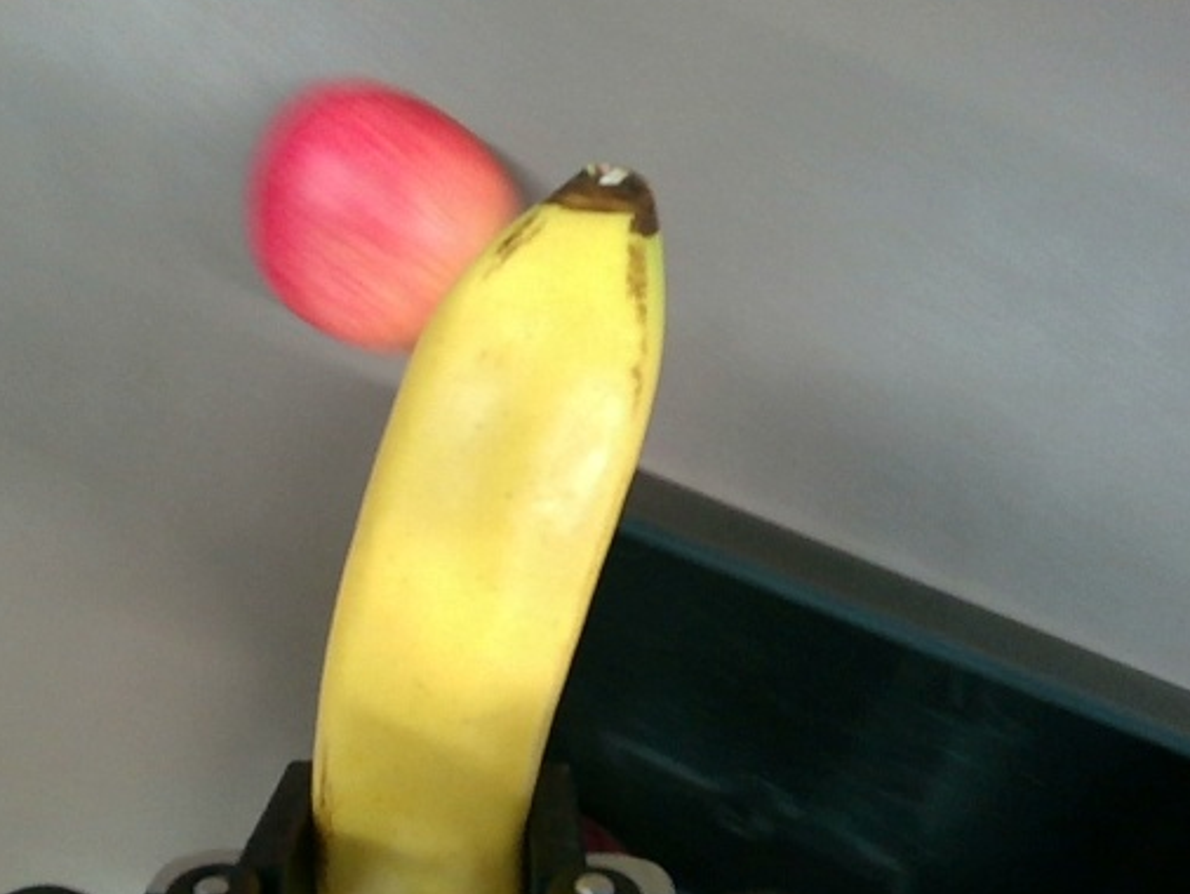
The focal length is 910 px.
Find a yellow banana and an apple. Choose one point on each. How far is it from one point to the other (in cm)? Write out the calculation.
Yellow banana: at (525, 398), depth ≈ 11.4 cm
Apple: at (377, 196), depth ≈ 24.6 cm
Difference across the image ≈ 7.7 cm
Depth difference = 24.6 − 11.4 = 13.2 cm
Total distance = √(difference across the image² + depth difference²) = √(7.7² + 13.2²) = 15.3 cm
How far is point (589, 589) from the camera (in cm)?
12.6
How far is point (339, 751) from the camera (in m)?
0.133
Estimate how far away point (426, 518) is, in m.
0.120
